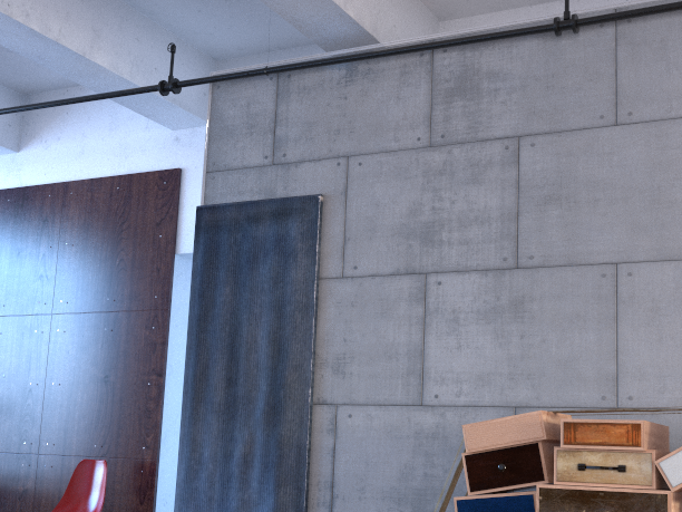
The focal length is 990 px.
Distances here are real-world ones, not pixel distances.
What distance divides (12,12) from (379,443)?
3.23m

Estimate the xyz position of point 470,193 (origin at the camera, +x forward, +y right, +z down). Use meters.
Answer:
(5.18, 0.68, -0.33)

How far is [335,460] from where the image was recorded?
524 cm

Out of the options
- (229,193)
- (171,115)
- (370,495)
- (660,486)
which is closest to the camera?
(660,486)

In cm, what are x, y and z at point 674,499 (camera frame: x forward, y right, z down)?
(373, 128, 93)

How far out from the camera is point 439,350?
5.08 meters

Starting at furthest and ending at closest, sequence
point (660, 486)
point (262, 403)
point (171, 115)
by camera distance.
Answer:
point (171, 115) > point (262, 403) > point (660, 486)

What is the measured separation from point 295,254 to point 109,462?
2689mm

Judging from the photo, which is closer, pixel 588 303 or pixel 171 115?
pixel 588 303

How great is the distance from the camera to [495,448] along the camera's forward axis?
13.6 ft

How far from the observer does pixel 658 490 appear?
3.70 meters

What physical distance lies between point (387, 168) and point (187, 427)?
1871 mm

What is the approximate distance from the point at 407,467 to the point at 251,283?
4.64ft

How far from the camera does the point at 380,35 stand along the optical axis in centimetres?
585

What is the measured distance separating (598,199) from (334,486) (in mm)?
2024

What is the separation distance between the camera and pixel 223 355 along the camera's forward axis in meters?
5.67

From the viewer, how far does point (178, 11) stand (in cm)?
674

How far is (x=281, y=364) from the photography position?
5473 millimetres

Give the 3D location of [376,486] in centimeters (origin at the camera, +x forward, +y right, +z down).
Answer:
(510, 18, 120)

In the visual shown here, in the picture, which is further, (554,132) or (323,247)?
(323,247)

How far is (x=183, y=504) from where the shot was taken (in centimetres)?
560

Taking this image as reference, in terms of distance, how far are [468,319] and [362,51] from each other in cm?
171

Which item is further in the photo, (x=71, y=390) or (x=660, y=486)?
(x=71, y=390)
